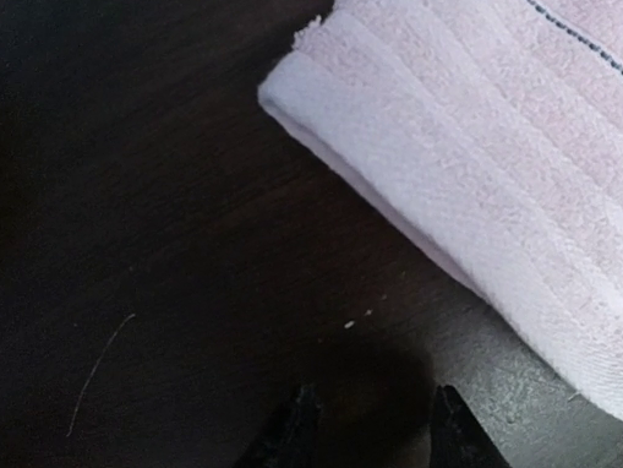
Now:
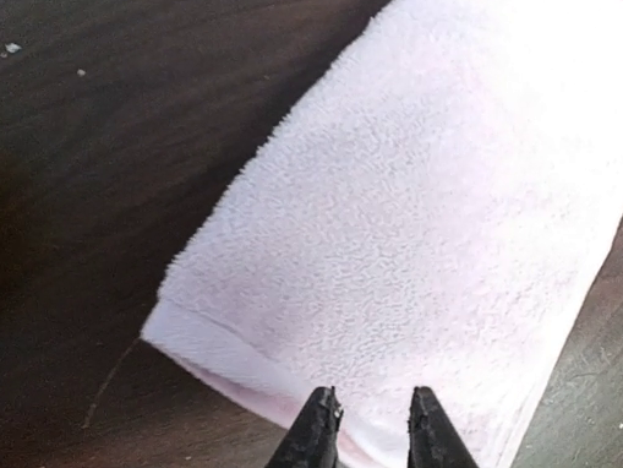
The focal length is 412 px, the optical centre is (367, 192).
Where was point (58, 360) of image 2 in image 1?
[28, 347]
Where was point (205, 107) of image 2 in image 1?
out of view
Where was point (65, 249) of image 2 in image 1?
[28, 189]
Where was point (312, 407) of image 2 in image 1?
on the gripper
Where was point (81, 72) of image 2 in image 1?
out of view
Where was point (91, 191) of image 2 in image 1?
[61, 103]
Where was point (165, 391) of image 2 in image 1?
[170, 397]
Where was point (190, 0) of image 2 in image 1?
out of view
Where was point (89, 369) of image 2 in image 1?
[67, 360]
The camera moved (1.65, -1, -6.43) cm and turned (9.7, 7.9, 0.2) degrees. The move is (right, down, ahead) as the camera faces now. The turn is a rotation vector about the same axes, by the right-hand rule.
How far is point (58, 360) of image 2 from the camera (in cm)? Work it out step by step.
Same point in image 1: (28, 347)
Lens distortion: too large to triangulate
Depth ~ 13.1 cm
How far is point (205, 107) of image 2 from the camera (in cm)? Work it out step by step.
Same point in image 1: out of view, so can't triangulate
Depth ~ 16.8 cm
